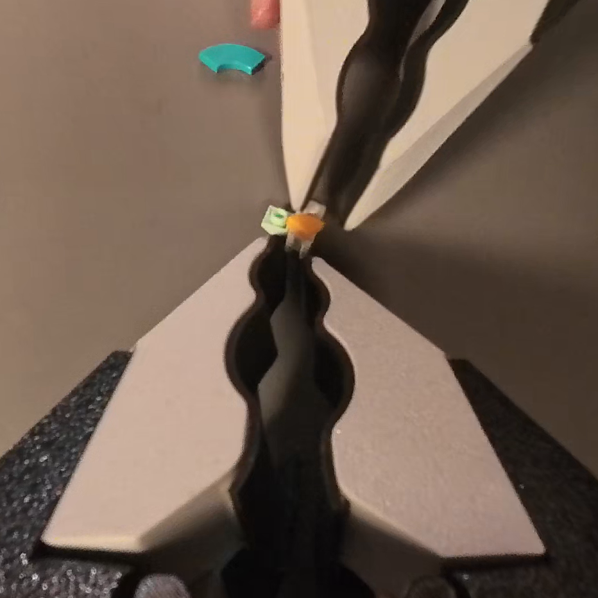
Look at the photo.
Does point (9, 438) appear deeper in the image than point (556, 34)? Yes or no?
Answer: No
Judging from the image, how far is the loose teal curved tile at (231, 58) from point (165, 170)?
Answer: Estimated: 1.8 inches.
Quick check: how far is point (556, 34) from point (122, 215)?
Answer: Roughly 7.4 inches.
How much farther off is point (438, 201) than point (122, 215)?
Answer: Around 1.0 inches, I think.
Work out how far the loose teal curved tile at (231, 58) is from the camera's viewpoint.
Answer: It's about 6.8 inches away.
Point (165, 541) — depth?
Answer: 2.5 inches.
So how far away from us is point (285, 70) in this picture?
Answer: 5.3 inches.
